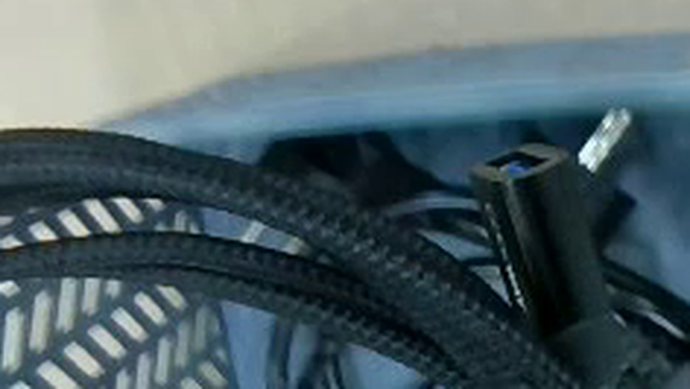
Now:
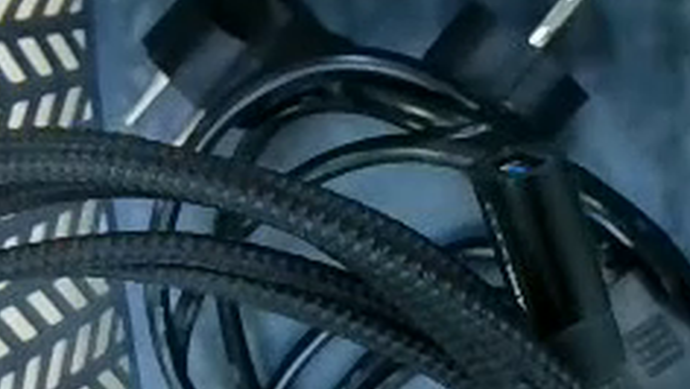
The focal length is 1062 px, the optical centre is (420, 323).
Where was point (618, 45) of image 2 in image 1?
[658, 147]
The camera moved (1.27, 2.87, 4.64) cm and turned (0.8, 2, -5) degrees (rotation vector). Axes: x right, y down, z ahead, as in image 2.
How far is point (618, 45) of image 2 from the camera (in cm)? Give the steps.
Match in image 1: (658, 147)
Lens distortion: too large to triangulate
Depth ≈ 25.8 cm
